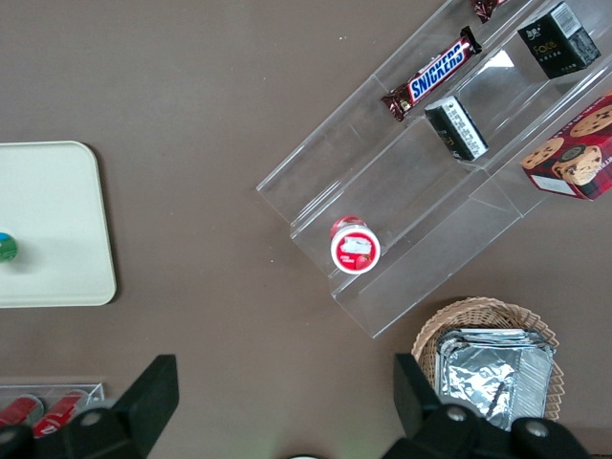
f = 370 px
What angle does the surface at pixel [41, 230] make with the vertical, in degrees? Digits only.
90
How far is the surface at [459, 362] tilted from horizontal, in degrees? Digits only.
19
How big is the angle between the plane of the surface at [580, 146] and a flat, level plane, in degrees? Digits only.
86
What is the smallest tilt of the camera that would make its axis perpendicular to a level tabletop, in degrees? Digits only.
13
